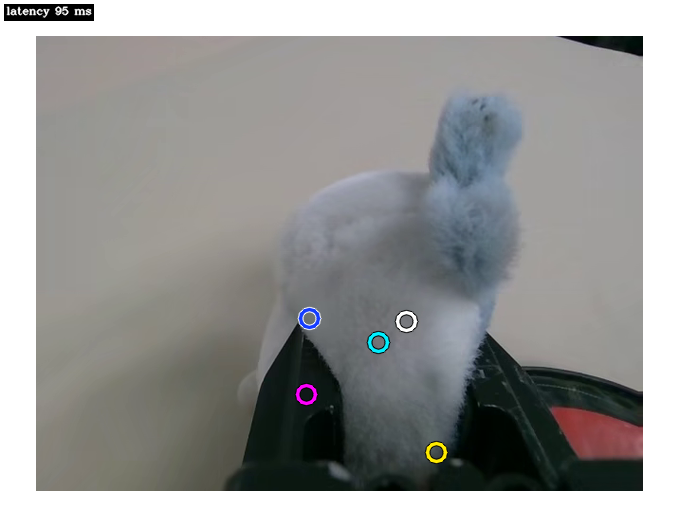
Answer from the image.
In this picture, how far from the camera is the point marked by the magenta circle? 2.3 inches.
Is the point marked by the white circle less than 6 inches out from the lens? Yes.
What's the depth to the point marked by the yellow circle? 2.3 inches.
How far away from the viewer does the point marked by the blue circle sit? 2.8 inches.
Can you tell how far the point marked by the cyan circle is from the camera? 2.4 inches.
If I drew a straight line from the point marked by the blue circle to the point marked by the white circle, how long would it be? 0.8 inches.
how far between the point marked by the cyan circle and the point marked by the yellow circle 0.8 inches.
